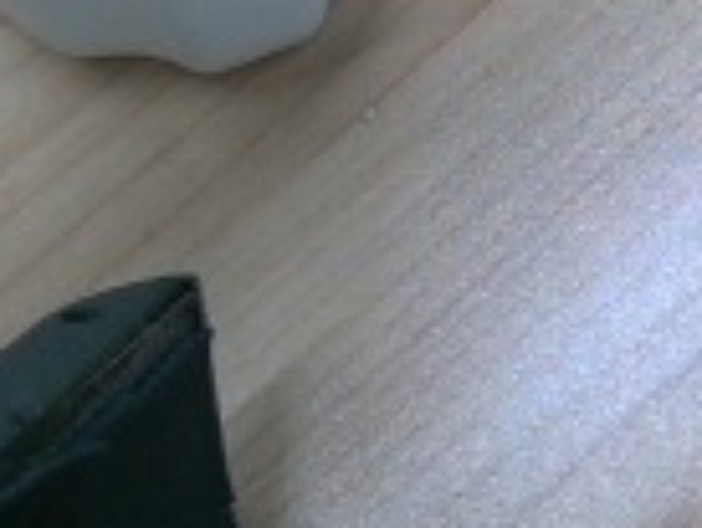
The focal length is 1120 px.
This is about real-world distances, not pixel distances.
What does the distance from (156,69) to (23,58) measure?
0.01 m

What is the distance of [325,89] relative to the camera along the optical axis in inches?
5.02

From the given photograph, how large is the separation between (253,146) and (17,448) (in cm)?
5.8

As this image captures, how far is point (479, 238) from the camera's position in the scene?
115 mm

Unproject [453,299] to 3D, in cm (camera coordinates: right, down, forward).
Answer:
(1.0, 0.4, 11.2)

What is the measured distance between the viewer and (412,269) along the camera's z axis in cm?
11.5

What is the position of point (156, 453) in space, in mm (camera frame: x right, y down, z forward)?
(-13, 14, 84)

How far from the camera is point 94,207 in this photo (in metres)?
0.12

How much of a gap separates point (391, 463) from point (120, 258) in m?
0.04

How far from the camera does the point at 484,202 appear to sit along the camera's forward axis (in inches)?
4.61

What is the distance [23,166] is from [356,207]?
0.117ft

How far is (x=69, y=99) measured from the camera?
0.13 metres

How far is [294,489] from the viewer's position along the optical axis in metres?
0.11

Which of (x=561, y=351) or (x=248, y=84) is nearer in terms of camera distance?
(x=561, y=351)

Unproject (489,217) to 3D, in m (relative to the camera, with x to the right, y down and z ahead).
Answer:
(0.014, -0.005, 0.116)

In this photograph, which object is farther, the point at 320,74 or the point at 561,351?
the point at 320,74

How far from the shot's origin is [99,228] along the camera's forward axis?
0.405 feet

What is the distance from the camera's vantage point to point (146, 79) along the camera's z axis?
0.13 meters
